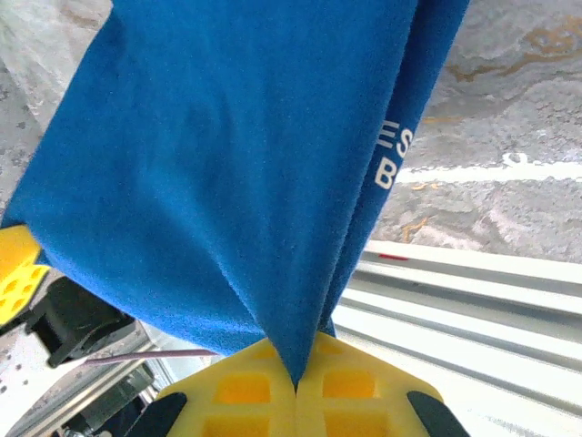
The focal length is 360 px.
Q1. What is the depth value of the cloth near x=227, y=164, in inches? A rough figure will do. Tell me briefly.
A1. The distance between the lens and the cloth near x=227, y=164 is 6 in.

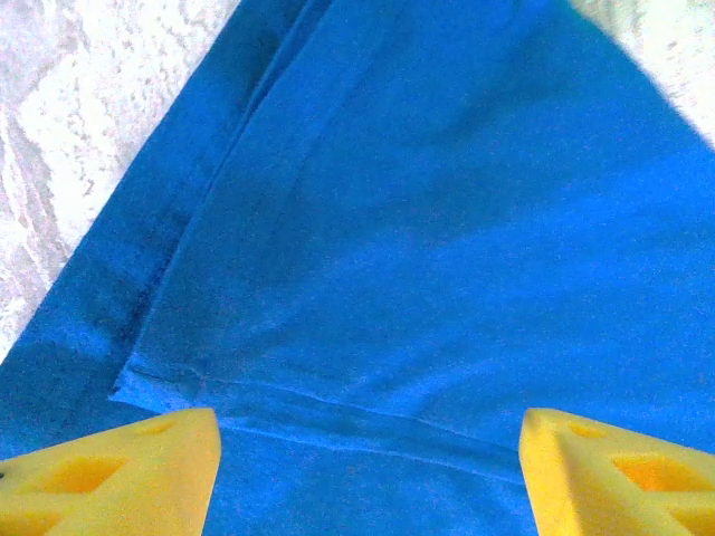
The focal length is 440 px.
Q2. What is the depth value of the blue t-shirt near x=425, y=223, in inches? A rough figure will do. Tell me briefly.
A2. The distance between the lens and the blue t-shirt near x=425, y=223 is 5 in.

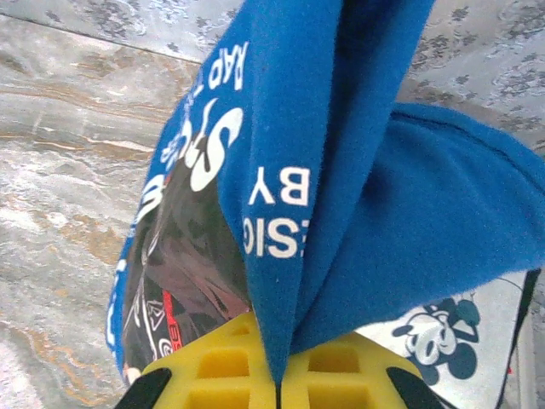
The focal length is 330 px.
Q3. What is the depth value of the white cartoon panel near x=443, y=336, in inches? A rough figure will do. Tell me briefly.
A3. The distance between the lens and the white cartoon panel near x=443, y=336 is 10 in.

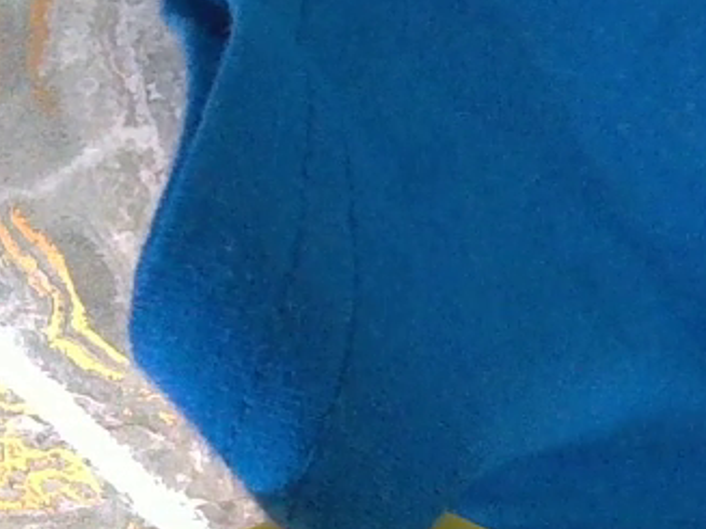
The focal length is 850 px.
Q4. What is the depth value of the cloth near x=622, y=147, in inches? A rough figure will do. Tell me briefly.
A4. The distance between the lens and the cloth near x=622, y=147 is 6 in.

